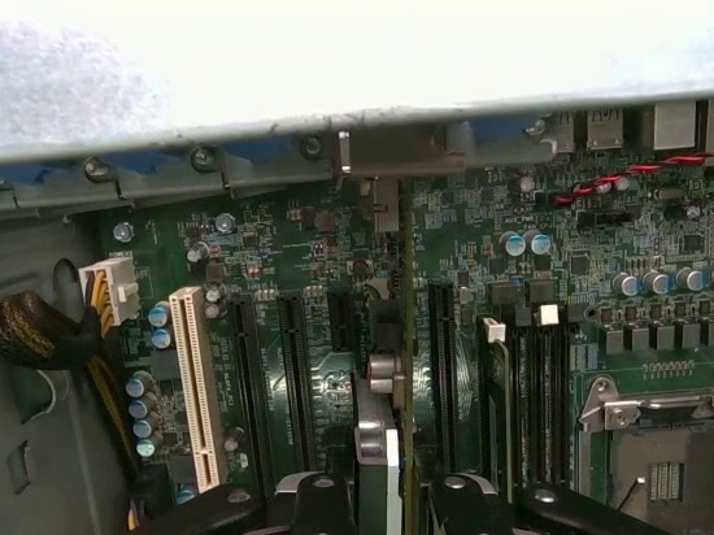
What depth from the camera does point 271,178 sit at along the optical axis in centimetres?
9.6

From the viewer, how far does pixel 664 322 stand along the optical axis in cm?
21.3

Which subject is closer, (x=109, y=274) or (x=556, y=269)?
(x=109, y=274)

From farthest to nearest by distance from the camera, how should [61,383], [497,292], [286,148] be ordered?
[497,292]
[61,383]
[286,148]

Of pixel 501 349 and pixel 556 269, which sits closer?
pixel 501 349

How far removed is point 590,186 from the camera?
176 mm

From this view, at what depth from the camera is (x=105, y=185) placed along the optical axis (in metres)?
0.096

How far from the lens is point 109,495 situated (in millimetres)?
209

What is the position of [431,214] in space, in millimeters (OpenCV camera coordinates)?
(30, -21, 206)

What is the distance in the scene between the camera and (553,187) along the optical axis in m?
0.204

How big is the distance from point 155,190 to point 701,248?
0.211 meters

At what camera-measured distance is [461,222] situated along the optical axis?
0.206 m

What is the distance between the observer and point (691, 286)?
7.98 inches

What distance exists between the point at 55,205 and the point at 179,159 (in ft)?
0.099

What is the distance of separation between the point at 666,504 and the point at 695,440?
32mm

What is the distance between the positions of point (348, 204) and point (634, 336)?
0.128 meters

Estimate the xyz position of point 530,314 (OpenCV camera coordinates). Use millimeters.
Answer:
(66, 18, 196)
